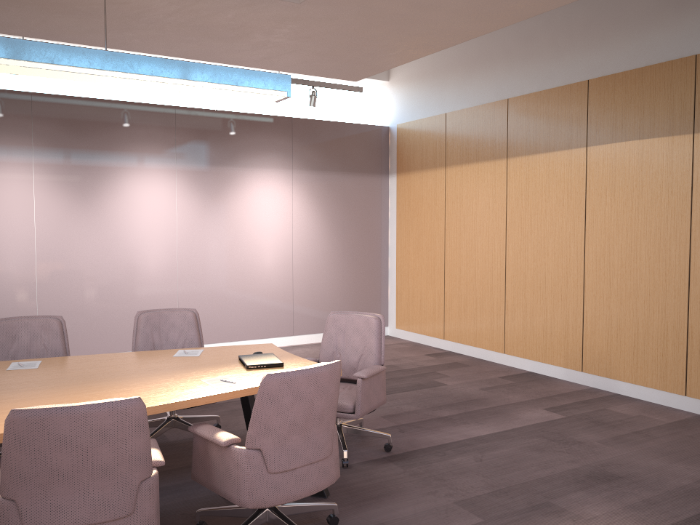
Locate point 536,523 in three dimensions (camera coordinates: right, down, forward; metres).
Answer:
(1.00, 1.41, 3.47)

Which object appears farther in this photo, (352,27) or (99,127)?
(99,127)

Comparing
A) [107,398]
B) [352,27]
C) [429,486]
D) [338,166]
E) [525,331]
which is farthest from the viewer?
[338,166]

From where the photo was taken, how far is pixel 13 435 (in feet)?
7.56

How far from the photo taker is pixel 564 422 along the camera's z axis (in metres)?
5.27

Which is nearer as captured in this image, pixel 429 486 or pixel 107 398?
pixel 107 398

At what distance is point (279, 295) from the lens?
854 cm

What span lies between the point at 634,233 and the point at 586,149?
39.4 inches

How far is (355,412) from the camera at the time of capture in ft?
14.0

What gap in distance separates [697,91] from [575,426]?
9.76ft

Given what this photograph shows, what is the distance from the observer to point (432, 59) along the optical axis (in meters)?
8.44

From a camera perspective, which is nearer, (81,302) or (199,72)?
(199,72)

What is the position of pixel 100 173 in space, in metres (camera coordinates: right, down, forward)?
(-2.84, -1.01, 7.31)

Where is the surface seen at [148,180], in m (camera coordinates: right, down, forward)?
(-2.38, -0.96, 7.59)

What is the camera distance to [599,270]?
632 centimetres

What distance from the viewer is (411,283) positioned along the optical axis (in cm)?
896

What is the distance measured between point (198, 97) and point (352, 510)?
6.06m

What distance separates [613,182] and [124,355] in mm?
4639

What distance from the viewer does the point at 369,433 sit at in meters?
4.57

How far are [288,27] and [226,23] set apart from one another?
463mm

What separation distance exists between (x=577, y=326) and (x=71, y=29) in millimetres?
5317

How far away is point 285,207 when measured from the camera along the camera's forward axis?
28.0 feet

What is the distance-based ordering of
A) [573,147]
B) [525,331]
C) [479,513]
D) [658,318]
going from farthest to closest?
[525,331] > [573,147] > [658,318] > [479,513]
